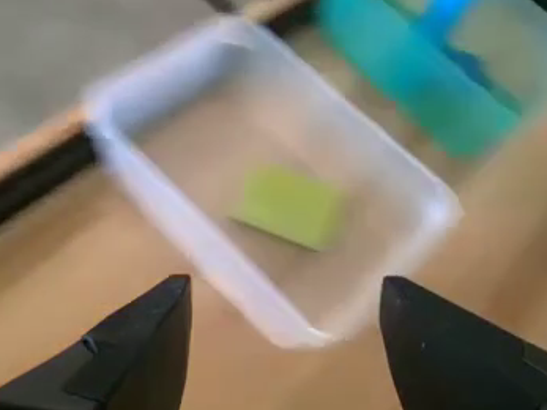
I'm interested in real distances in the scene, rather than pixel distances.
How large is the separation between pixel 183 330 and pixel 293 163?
0.28 metres

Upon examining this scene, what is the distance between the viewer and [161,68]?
0.31 m

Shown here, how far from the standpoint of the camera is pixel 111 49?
4.735 feet

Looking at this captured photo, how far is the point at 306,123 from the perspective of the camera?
1.148 feet

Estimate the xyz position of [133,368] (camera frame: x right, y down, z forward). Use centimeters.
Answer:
(-1.8, 2.1, 6.5)

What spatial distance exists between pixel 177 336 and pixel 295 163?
0.935ft

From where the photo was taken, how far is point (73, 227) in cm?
30.4

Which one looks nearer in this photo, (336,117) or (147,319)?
(147,319)

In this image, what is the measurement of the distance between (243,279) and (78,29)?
1418 millimetres

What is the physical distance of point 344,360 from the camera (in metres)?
0.31

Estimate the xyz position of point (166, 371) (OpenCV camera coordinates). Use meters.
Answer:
(-0.017, 0.026, 0.080)

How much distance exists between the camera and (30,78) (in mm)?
1332

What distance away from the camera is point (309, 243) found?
327 mm

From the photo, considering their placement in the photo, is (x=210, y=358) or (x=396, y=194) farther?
(x=396, y=194)

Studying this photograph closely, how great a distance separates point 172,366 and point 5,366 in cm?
22.1

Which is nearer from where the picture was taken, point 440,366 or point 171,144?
point 440,366

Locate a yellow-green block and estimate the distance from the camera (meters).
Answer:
[289,208], 0.317 meters

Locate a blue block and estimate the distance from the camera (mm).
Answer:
(445, 3), 411 mm

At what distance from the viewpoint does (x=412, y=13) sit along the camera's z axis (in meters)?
0.48
